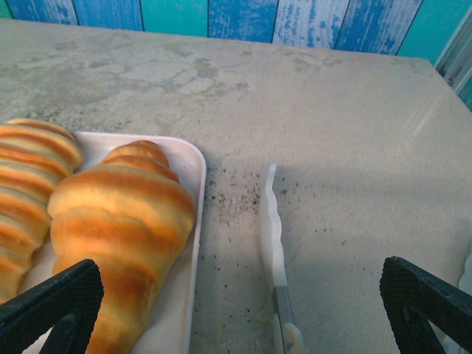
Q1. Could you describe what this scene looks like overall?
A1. Two golden-brown pastries with ridged tops sit in a white tray on the left of a speckled grey surface, and a slender white knife-like object lies near the middle. Blue and teal panels run along the back, and part of a pale object shows at the right edge. Two black gripper fingers reach in from the bottom corners.

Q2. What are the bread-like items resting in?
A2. They are resting in a white tray with a raised rim.

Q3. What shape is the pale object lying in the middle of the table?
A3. It is long and thin, with a narrow tip at its far end.

Q4. Exercise: find the lateral displacement from the fingertips to the white toy knife @ (273, 236). Reply in plain English.
A4. It comes to 1.8 cm to the right.

Q5. What's the along-axis gap between the gripper tips and the white toy knife @ (273, 236)? Reply in plain English.
A5. Estimated 5.8 cm.

